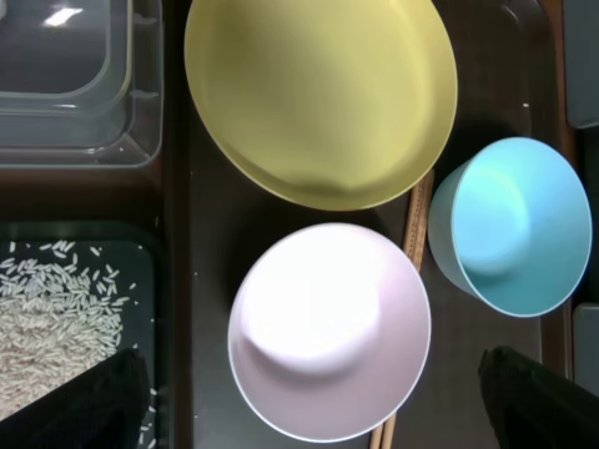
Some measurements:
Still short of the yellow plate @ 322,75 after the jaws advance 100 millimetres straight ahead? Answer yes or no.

Yes.

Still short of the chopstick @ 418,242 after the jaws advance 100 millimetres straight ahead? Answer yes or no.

Yes.

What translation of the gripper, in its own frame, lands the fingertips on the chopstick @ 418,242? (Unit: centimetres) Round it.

8 to the right, then 7 down, then 19 forward

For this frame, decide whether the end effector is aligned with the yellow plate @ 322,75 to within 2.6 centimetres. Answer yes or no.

No.

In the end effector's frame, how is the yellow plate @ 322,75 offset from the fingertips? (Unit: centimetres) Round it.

1 to the right, then 4 up, then 22 forward

